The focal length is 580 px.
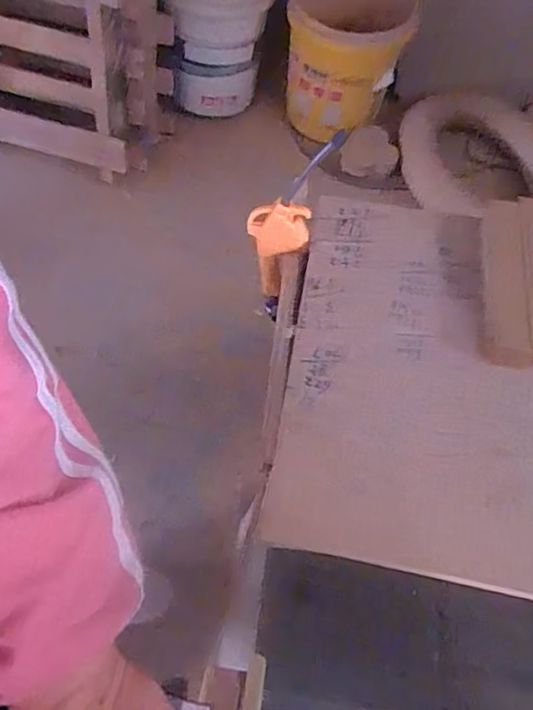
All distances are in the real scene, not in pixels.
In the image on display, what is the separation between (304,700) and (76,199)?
148.4cm

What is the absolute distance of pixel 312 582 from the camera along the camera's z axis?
0.423 metres

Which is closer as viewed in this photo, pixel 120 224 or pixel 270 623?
pixel 270 623

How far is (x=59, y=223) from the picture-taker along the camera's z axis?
1.617m

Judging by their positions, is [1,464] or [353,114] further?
[353,114]

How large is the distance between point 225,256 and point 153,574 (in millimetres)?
806

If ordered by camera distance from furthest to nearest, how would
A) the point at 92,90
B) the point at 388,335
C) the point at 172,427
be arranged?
the point at 92,90
the point at 172,427
the point at 388,335

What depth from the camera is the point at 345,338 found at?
1.623 feet

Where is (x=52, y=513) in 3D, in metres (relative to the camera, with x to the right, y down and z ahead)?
(-0.108, 0.078, 0.299)

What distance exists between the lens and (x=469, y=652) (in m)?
0.410

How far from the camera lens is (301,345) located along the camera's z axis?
0.488m

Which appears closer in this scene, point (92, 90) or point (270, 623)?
point (270, 623)

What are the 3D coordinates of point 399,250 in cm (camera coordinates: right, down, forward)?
(12.2, -9.9, 53.5)

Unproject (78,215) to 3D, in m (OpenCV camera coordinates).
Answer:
(-0.544, -0.403, 1.601)

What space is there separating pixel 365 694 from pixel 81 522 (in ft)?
0.712

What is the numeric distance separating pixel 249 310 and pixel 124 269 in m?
0.383

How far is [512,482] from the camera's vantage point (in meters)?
0.441

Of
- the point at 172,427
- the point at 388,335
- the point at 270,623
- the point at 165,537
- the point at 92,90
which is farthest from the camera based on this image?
the point at 92,90

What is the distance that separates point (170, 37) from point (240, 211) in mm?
516

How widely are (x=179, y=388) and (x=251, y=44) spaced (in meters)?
0.939

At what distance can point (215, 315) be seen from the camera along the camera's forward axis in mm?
1476

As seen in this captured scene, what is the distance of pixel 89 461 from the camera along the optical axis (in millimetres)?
346

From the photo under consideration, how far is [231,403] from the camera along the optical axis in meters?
1.332
